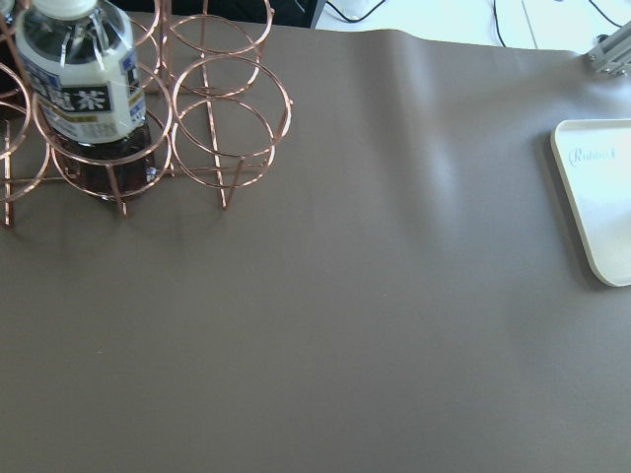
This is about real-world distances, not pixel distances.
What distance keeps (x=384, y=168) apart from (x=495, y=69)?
0.245 m

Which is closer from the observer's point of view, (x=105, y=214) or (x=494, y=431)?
(x=105, y=214)

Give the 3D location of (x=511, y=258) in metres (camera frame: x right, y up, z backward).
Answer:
(0.223, -0.022, -0.525)

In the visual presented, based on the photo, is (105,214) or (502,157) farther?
(502,157)

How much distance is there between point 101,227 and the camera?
401 mm

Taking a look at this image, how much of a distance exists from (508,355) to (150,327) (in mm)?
357

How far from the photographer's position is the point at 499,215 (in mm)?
541

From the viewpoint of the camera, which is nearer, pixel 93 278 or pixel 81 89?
pixel 81 89

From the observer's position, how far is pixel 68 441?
13.51 inches

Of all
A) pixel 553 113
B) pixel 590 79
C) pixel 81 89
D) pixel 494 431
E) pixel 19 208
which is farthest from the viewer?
pixel 590 79

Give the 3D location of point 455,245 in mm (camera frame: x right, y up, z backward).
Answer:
(154, -7, -507)

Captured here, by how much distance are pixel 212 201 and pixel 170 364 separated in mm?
154

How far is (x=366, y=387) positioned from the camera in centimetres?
42.6

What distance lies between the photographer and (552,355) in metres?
0.497

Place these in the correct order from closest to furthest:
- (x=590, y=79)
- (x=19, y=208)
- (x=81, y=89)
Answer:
(x=81, y=89)
(x=19, y=208)
(x=590, y=79)

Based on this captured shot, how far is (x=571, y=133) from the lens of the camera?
2.008 ft

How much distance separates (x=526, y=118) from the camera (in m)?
0.606

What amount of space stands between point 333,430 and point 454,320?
0.168 metres

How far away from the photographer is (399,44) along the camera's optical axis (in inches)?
23.05

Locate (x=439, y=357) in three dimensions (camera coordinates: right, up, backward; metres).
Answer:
(0.123, -0.118, -0.457)

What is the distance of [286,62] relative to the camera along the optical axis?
521 millimetres

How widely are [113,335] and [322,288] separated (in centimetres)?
18.9

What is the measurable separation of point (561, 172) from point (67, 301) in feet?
1.888
